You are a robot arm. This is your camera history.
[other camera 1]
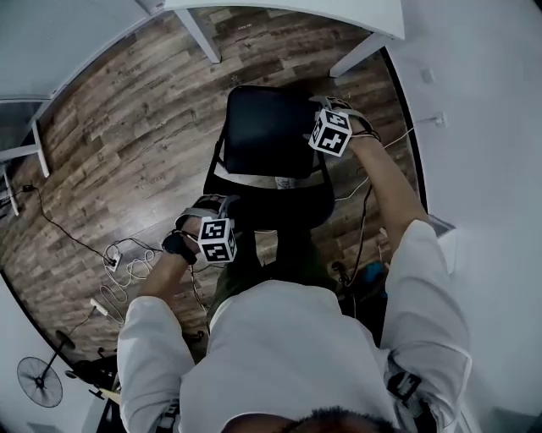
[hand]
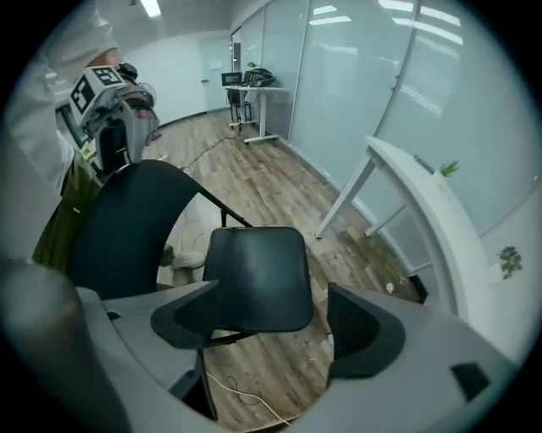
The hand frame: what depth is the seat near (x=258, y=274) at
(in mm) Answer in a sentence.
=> The seat near (x=258, y=274) has a depth from the camera of 441 mm.
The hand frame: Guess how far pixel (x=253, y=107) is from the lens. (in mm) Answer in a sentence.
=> From where the picture was taken, pixel (x=253, y=107) is about 2188 mm away.
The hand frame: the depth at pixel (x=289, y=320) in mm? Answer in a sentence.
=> From where the picture was taken, pixel (x=289, y=320) is about 355 mm away.
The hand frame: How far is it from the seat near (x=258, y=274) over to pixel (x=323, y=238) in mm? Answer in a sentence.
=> The estimated distance from pixel (x=323, y=238) to the seat near (x=258, y=274) is 737 mm.
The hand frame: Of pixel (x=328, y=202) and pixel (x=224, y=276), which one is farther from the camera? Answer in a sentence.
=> From the camera's viewpoint, the farther of pixel (x=224, y=276) and pixel (x=328, y=202) is pixel (x=328, y=202).
